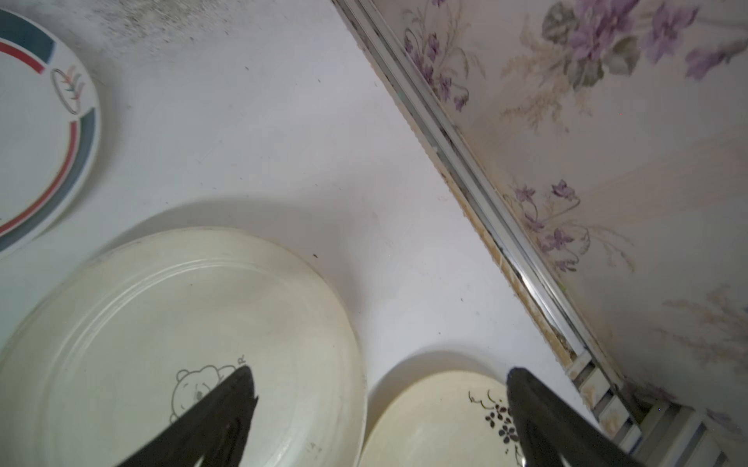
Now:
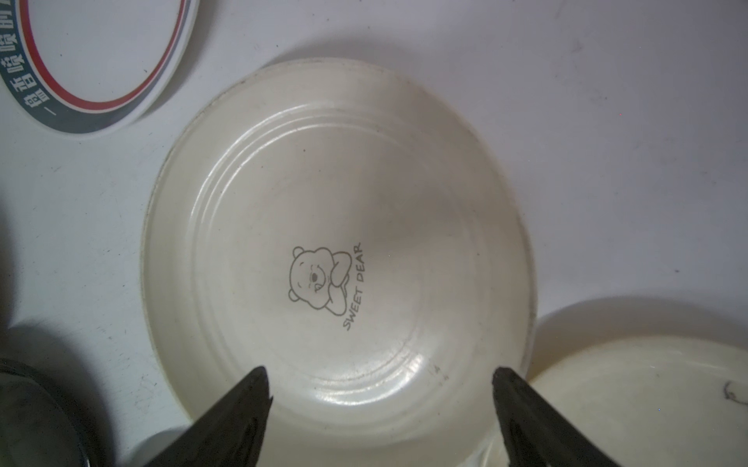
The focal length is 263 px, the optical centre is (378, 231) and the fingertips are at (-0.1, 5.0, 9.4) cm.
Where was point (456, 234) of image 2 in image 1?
[316, 334]
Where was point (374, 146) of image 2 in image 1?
[253, 278]
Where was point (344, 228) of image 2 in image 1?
[229, 345]
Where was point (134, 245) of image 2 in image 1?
out of view
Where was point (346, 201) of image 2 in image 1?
[230, 322]
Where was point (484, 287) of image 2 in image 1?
[337, 370]
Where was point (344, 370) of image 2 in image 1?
out of view
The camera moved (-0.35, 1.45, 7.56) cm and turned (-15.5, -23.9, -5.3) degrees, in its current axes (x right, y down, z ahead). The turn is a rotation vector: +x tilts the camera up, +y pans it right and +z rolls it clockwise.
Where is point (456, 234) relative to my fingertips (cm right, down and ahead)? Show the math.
Same point in image 1: (316, 334)
Lens distortion: small
With the camera's turn undone = (316, 334) rotated by (15.5, 23.9, 5.3) degrees = (423, 256)
Shift in x = 423 - 456 = -33 px
Pixels from centre = 423 - 378 = 45 px
Depth = (focal length × move right - pixels from centre × move ahead) / shift = (263 × (-0.35) - 45 × 7.56) / (-33) = (-92.05 - 340.2) / (-33) = -432.25 / (-33) = 13.1 cm
Right of the camera = (x - centre x) × depth / focal length = (456 - 378) × 13.1 / 263 = 3.9 cm
Down from the camera = (y - centre y) × depth / focal length = (234 - 231) × 13.1 / 263 = 0.1 cm
From the fingertips = (right, down, depth) - fingertips = (3.9, 0.1, 13.1) - (-0.1, 5.0, 9.4) = (4.0, -4.9, 3.7) cm
Is that point where the fingertips would close? no
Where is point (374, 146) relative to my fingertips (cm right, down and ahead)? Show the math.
Same point in image 1: (253, 278)
Lens distortion: small, but non-square pixels can throw off triangulation
Estimated depth ≈ 14.0 cm
Right of the camera ≈ -0.2 cm
Down from the camera ≈ -4.3 cm
From the fingertips = (right, down, depth) - fingertips = (-0.2, -4.3, 14.0) - (-0.1, 5.0, 9.4) = (-0.1, -9.3, 4.6) cm
Is that point where the fingertips would close? no
